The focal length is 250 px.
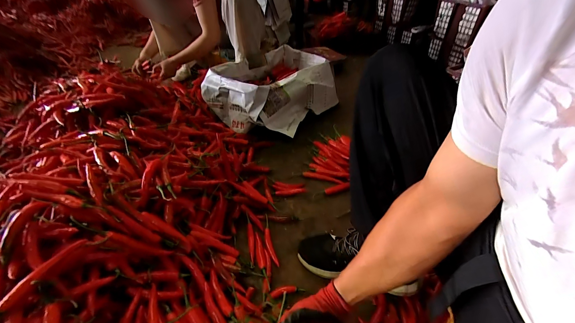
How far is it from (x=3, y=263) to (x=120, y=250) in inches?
6.08

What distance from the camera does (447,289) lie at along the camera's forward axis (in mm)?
346

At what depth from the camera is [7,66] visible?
1.569 meters

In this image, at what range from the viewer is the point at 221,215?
0.675 metres

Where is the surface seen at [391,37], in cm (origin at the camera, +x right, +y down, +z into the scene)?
(84.8, -101.2, 202.0)

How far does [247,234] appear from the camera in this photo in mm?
689

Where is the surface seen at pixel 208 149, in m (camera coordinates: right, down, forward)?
(-0.251, -0.039, 0.784)

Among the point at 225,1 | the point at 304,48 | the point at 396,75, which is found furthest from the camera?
the point at 304,48

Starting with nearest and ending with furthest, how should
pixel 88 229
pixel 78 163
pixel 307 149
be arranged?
pixel 88 229
pixel 78 163
pixel 307 149

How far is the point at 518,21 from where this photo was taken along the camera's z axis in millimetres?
197

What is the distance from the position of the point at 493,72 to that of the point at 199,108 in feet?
3.593

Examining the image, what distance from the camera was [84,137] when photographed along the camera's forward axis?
668 millimetres

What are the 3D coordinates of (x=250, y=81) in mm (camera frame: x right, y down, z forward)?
(-184, -404, 1248)

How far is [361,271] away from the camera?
40.1 cm

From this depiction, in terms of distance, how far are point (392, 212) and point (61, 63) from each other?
7.667 ft

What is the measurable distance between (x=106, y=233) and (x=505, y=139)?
2.103ft

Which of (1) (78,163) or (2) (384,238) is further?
(1) (78,163)

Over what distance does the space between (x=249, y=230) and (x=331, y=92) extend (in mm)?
755

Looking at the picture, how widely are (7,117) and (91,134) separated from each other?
1.101 metres

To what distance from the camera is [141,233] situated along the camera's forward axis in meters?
0.520

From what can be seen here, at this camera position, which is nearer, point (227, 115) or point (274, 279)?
point (274, 279)

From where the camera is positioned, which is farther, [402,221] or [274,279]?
[274,279]

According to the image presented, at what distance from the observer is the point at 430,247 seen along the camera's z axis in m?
0.340
